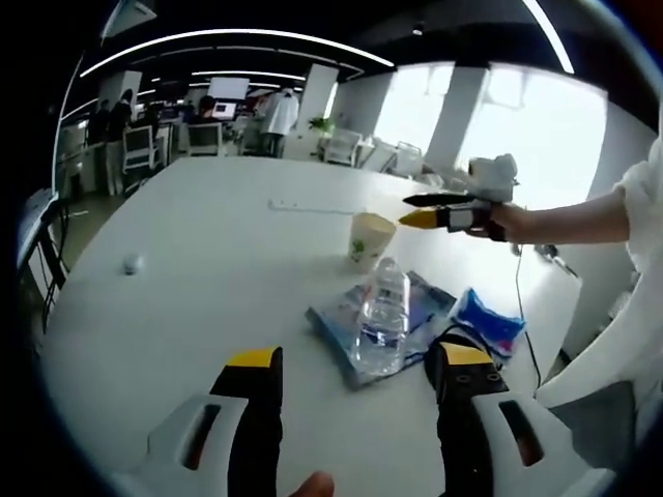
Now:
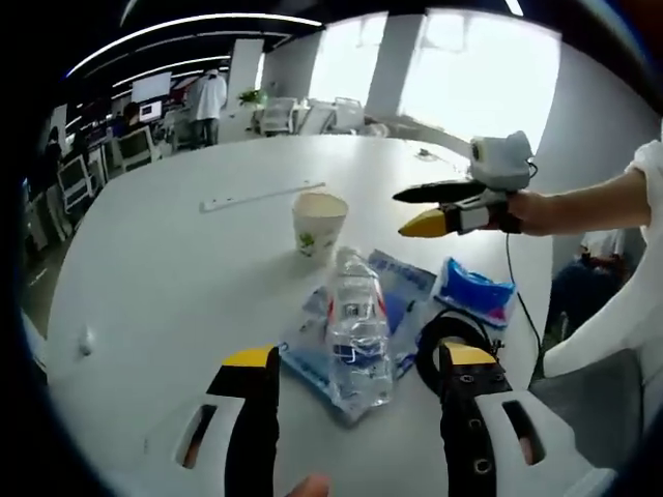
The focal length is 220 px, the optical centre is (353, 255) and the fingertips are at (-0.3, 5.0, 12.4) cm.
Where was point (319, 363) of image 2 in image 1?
[345, 335]
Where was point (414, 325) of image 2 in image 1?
[429, 332]
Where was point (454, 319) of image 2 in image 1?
[465, 339]
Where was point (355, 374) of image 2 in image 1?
[374, 352]
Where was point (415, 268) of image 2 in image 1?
[440, 290]
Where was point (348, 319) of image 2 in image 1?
[378, 305]
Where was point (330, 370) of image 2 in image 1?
[354, 342]
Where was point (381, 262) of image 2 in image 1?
[414, 281]
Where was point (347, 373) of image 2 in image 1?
[367, 348]
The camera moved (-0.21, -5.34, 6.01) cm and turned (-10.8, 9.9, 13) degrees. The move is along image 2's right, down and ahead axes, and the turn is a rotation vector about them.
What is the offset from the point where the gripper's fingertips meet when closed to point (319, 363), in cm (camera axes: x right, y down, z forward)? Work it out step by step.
In image 1: (345, 335)
Lens distortion: too large to triangulate
Depth ≈ 18.8 cm
Right of the camera ≈ -3.2 cm
Down from the camera ≈ 10.2 cm
From the fingertips = (right, down, depth) − fingertips = (-3.2, 10.2, 18.8) − (-0.3, 5.0, 12.4) = (-2.9, 5.2, 6.4) cm
Between the fingers? no
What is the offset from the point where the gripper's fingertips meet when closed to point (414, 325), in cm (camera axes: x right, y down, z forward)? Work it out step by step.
In image 1: (429, 332)
Lens distortion: small
With the camera's turn undone = (429, 332) rotated by (10.8, -9.9, -13) degrees = (396, 273)
Parallax in y = 273 − 325 = -52 px
Pixels from centre = 273 − 255 = 18 px
Depth = (focal length × move down − pixels from centre × move ahead) ÷ parallax = (220 × (-5.34) − 18 × 6.01) ÷ (-52) = (-1174.8 − 108.18) ÷ (-52) = -1282.98 ÷ (-52) = 24.7 cm
Right of the camera ≈ 7.4 cm
Down from the camera ≈ 8.4 cm
From the fingertips = (right, down, depth) − fingertips = (7.4, 8.4, 24.7) − (-0.3, 5.0, 12.4) = (7.7, 3.4, 12.3) cm
Between the fingers? no
